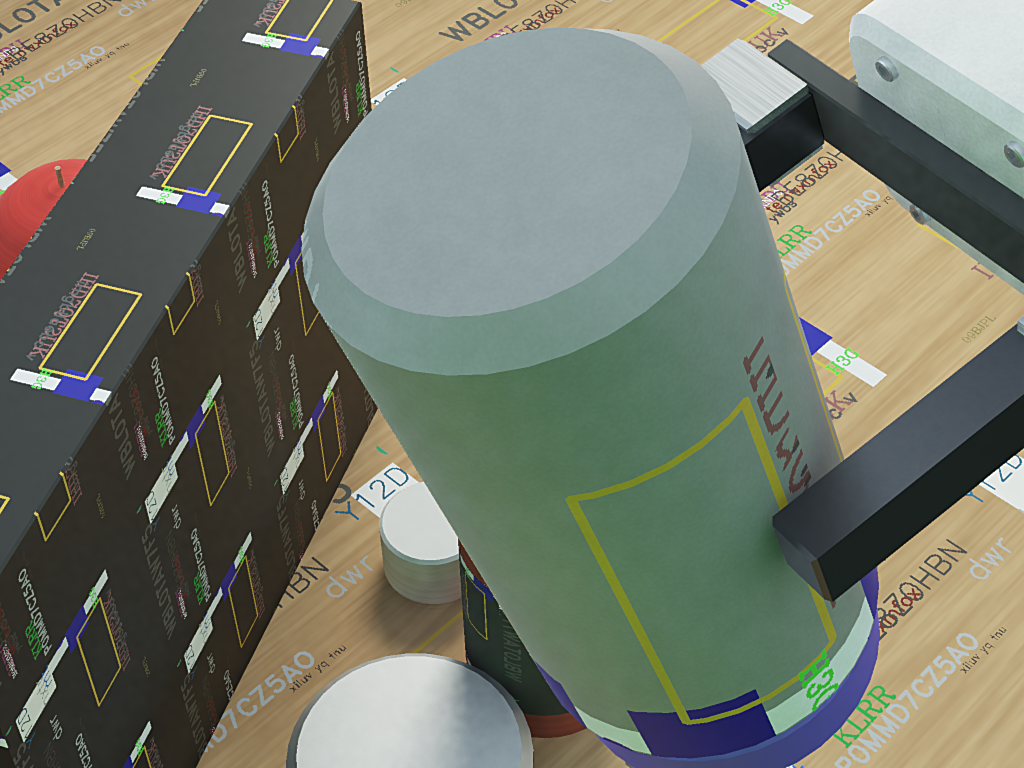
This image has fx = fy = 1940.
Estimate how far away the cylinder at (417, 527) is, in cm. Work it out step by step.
True size ≈ 4.6 cm
Opposite edges: (412, 485), (426, 603)
Size in pixels = sqrt((426 - 412)^2 + (603 - 485)^2) = 119 px
Distance from the camera = focal length * true size / size in pixels = 1940 * 4.6 / 119 = 75.0 cm
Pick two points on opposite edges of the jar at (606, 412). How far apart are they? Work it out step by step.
True size ≈ 6.8 cm
Opposite edges: (418, 473), (808, 348)
Size in pixels = sqrt((808 - 418)^2 + (473 - 348)^2) = 410 px
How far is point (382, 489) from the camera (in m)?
0.786
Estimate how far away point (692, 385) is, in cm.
29.0
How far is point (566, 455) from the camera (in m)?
0.292
